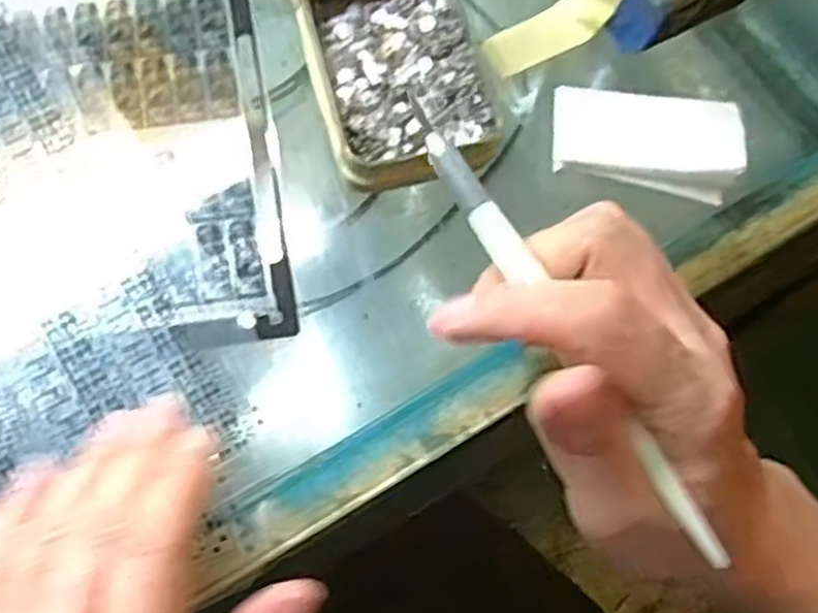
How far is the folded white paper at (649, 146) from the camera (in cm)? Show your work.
Opposite edges: (552, 137), (747, 156)
Actual span ~ 7.3 cm
Span in pixels = sqrt((747 - 552)**2 + (156 - 137)**2) = 196 px
Focal length ~ 780 px
Distance from the camera = focal length * actual span / span in pixels = 780 * 7.3 / 196 = 29.1 cm
